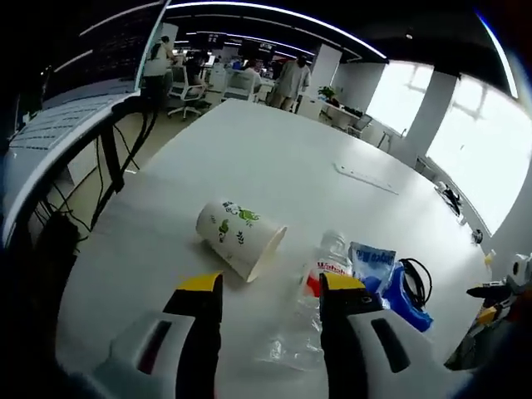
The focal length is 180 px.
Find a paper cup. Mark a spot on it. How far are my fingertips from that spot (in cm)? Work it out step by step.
Where the fingertips would meet: at (268, 266), depth ~ 12.4 cm
Paper cup: at (238, 233), depth ~ 15.5 cm
Ahead = object depth - fingertip depth = 15.5 - 12.4 = 3.1 cm
Right of the fingertips ~ -2.7 cm
Down from the fingertips ~ -1.9 cm
Total distance = sqrt(ahead**2 + right**2 + down**2) = sqrt(3.1**2 + (-2.7)**2 + (-1.9)**2) = 4.5 cm
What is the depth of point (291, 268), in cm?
20.7
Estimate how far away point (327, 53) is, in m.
3.87
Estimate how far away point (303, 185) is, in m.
0.36
